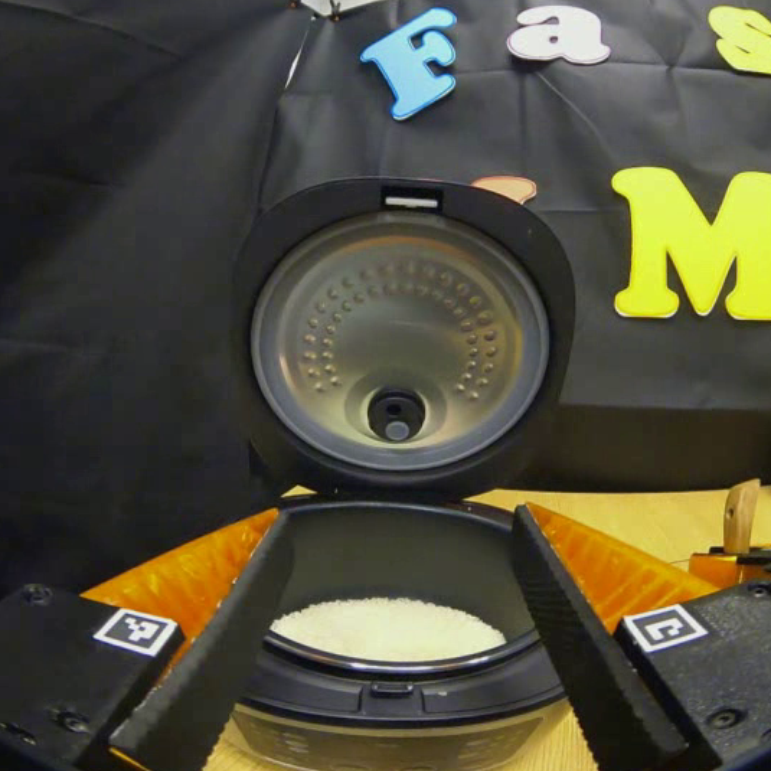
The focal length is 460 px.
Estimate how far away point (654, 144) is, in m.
0.676
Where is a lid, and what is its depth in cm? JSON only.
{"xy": [402, 277], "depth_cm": 28.2}
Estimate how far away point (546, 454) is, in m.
0.727
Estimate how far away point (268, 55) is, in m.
0.955
